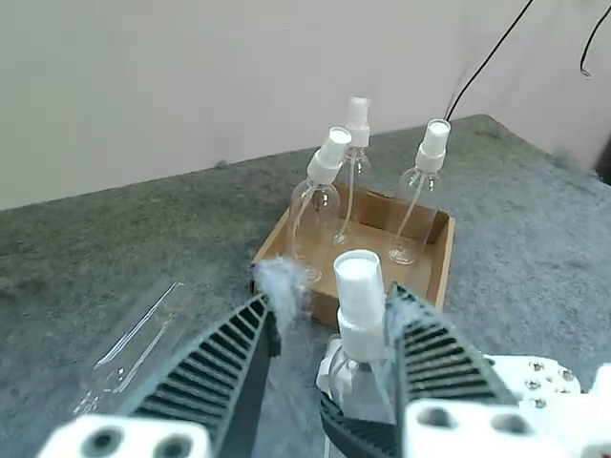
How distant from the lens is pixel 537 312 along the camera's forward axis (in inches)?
15.41

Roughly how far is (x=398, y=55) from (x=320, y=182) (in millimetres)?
327

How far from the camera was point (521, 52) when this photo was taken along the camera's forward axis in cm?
68.1

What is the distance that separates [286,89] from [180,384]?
0.470 m

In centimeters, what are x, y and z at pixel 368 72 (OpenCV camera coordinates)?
(8.2, -20.3, 56.8)

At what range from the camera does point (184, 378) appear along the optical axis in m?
0.094

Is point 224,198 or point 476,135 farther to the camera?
point 476,135

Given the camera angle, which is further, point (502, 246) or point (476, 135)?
point (476, 135)

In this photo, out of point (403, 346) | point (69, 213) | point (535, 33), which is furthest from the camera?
point (535, 33)

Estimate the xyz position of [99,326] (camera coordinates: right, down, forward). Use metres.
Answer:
(-0.161, 0.078, 0.339)

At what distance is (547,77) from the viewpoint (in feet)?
2.475

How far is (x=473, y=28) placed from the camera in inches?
24.20

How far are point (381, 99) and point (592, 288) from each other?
0.350 meters

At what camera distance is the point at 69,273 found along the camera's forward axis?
377 mm

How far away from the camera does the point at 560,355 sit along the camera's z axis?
0.357m

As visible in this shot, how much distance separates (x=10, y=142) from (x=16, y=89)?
5.2 centimetres

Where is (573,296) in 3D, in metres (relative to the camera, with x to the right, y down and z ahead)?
(0.253, 0.065, 0.410)

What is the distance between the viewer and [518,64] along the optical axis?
69.6cm

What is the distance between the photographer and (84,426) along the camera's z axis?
2.97 inches

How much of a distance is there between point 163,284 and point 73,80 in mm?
202

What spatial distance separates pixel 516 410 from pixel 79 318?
344 millimetres

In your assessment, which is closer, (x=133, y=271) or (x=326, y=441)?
(x=326, y=441)

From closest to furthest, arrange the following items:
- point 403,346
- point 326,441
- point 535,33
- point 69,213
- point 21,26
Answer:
point 403,346 < point 326,441 < point 21,26 < point 69,213 < point 535,33
